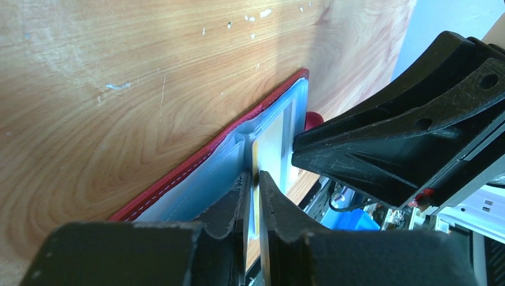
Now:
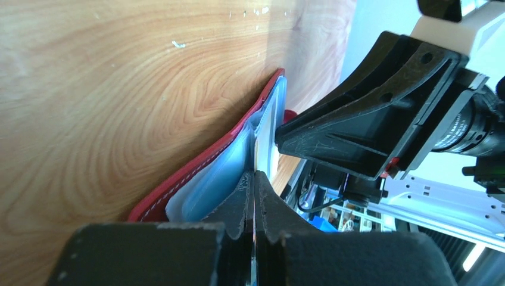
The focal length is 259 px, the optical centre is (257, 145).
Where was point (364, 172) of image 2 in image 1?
[386, 199]
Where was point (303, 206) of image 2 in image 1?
[333, 205]
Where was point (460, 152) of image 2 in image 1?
out of view
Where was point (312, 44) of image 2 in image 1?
[351, 34]
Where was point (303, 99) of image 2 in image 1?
[336, 96]
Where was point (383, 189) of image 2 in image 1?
hidden
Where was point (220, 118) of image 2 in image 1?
[201, 146]
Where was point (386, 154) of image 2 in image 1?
[416, 185]
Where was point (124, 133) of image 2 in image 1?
[45, 196]
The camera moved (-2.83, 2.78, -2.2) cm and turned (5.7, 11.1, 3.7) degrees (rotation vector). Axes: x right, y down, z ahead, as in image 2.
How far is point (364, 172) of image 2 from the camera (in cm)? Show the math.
Same point in image 1: (386, 199)
Lens distortion: small
Corrected for the turn = (386, 199) rotated by (-5.7, -11.1, -3.7) degrees = (334, 215)
Parallax in y = 215 − 172 = 43 px
Pixels from centre = 215 − 145 = 70 px
Depth = (focal length × move down − pixels from centre × move ahead) ÷ parallax = (259 × 2.78 − 70 × (-2.2)) ÷ 43 = (720.02 − (-154)) ÷ 43 = 874.02 ÷ 43 = 20.3 cm
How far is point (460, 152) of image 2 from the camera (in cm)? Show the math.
Same point in image 1: out of view, so can't triangulate
Depth by eye ≈ 21.7 cm
